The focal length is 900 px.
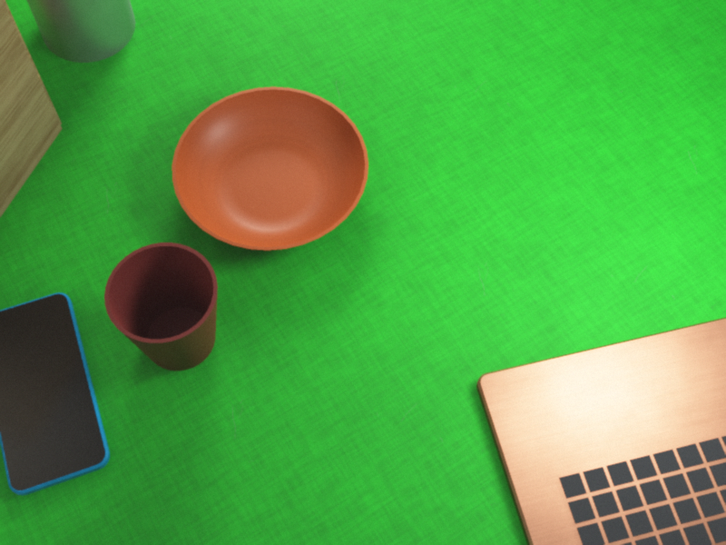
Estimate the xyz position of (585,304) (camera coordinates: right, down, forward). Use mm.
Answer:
(188, 27, 755)

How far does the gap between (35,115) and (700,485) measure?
0.623m

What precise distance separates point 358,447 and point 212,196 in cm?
25.7

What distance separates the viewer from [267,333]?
737mm

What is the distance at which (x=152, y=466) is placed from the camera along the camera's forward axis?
68.4 cm

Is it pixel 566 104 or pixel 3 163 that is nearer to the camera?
pixel 3 163

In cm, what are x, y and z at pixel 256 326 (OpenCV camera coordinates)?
(-8.8, 4.5, 73.9)

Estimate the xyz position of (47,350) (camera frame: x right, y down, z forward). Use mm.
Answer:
(-253, 62, 717)

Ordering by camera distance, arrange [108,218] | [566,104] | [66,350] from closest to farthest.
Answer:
1. [66,350]
2. [108,218]
3. [566,104]

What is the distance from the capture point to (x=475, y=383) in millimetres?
720

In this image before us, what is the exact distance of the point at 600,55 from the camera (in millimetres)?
880

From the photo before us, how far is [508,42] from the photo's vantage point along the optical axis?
2.907 ft

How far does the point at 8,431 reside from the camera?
0.686m

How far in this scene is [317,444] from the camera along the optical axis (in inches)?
27.34

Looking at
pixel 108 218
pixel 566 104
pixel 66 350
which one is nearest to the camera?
pixel 66 350

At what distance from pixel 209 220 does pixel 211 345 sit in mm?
113

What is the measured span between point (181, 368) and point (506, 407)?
10.17 inches

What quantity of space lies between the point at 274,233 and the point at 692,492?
1.287 ft

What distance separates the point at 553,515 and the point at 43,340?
42.1 centimetres

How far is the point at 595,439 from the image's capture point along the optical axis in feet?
2.258

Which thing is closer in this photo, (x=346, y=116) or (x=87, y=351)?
(x=87, y=351)

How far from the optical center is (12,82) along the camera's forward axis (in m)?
0.731
